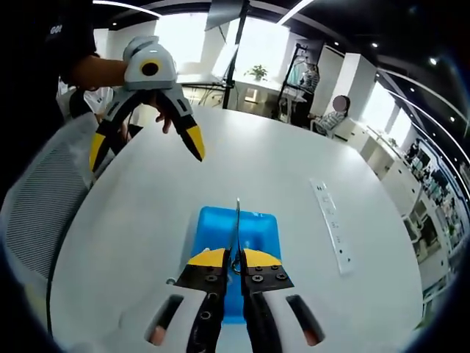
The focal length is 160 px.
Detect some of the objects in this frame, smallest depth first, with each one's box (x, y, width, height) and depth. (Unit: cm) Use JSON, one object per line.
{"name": "white power strip", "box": [310, 179, 43, 96], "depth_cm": 25.7}
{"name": "blue plastic tray", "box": [191, 207, 90, 117], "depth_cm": 26.6}
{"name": "white desk", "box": [228, 76, 78, 46], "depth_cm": 187.5}
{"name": "white cabinet", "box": [347, 124, 30, 37], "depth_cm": 227.3}
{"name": "green potted plant", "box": [248, 65, 19, 16], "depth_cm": 251.8}
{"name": "white cabinet", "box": [334, 118, 23, 23], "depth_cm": 282.3}

